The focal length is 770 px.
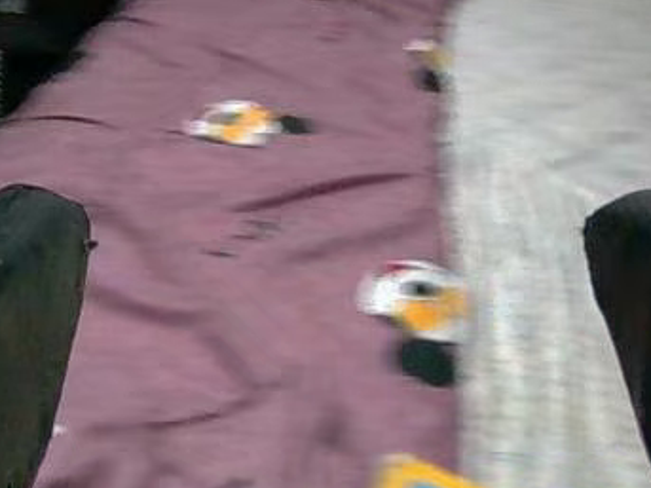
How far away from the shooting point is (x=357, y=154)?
0.773 meters

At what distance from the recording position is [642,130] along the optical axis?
35.90 inches

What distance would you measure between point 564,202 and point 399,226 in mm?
197

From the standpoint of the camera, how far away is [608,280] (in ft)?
0.333

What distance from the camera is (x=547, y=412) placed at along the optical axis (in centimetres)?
55.5

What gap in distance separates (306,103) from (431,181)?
0.663 feet

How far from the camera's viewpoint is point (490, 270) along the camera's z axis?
680 millimetres

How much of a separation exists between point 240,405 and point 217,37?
0.633 metres

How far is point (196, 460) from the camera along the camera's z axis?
1.469ft

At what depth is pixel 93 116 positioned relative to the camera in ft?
2.684

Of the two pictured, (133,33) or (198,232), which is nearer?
(198,232)

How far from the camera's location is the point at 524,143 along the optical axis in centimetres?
86.8

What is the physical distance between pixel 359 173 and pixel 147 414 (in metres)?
0.347

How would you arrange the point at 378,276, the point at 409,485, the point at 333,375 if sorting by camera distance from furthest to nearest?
the point at 378,276, the point at 333,375, the point at 409,485

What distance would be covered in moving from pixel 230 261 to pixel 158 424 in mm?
186

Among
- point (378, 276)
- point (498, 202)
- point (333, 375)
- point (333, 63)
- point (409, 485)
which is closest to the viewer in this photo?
point (409, 485)

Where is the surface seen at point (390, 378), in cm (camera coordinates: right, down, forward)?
(4.3, 9.1, 54.0)

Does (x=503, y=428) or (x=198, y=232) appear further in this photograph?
(x=198, y=232)

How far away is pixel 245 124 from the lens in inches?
32.22

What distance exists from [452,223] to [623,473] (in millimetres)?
275

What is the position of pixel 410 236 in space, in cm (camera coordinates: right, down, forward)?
(7.3, -0.7, 67.5)

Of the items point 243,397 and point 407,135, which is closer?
point 243,397

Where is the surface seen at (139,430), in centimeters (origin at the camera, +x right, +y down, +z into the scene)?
(-10.7, 10.6, 45.0)
